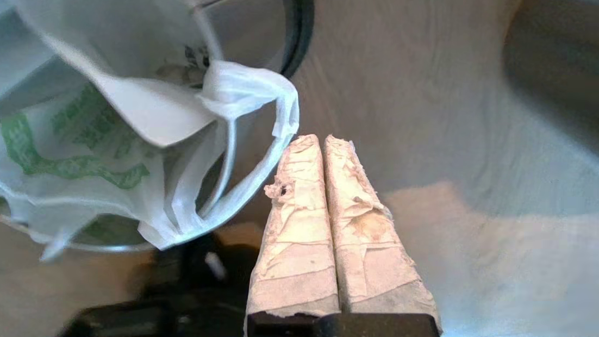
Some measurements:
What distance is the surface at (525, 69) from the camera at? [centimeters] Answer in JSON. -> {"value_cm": 41.4}
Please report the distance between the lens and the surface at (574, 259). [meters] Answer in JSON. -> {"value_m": 0.557}
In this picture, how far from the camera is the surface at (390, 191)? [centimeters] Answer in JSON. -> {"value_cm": 52.6}
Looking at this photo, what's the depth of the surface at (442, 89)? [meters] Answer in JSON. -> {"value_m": 0.443}
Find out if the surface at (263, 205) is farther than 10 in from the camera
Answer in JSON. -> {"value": true}
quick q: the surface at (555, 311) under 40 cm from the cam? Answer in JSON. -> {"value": false}
